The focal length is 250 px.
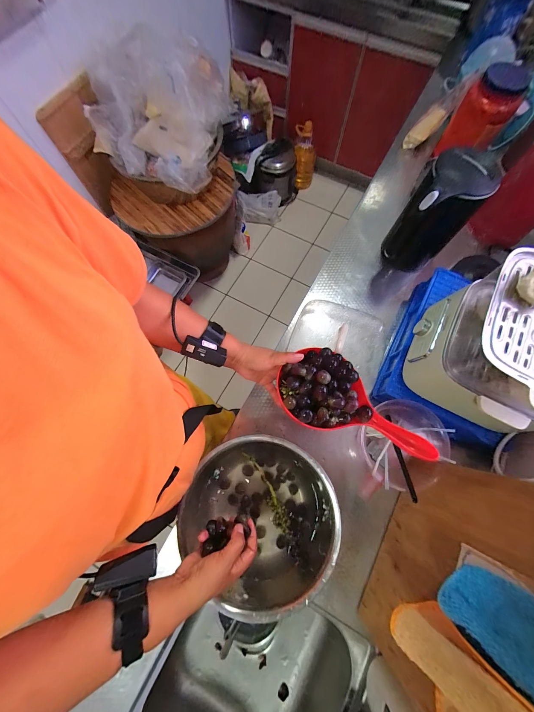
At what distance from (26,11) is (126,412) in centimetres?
131.0

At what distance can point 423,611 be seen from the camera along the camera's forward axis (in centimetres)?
35.2

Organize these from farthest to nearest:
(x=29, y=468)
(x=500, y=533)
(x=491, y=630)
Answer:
(x=500, y=533), (x=491, y=630), (x=29, y=468)

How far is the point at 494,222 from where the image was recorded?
2.231 ft

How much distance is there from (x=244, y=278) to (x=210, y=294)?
28.3cm

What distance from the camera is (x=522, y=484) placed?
0.357 m

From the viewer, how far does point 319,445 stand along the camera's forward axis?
0.582m

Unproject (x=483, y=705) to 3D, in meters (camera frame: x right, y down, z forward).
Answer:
(0.217, 0.352, 0.238)

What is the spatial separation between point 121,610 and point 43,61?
1510 mm

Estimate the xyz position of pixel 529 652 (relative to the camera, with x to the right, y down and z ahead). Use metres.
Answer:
(0.269, 0.304, 0.246)

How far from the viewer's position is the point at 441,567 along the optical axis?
1.273ft

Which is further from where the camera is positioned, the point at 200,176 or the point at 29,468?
the point at 200,176

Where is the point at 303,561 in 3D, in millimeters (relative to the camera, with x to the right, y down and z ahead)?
(73, 414, 481)

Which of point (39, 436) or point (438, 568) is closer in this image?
point (39, 436)

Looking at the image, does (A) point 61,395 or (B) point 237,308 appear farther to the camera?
(B) point 237,308

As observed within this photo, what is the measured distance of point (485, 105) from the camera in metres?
0.639

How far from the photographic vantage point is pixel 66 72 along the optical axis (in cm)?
88.9

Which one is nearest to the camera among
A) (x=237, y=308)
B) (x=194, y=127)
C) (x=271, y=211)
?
(x=194, y=127)

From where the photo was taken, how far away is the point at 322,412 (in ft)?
1.333

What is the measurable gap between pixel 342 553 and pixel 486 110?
1094 mm

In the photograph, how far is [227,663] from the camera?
571 millimetres

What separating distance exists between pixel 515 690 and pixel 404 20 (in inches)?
80.62

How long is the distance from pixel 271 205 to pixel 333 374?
1.707 metres
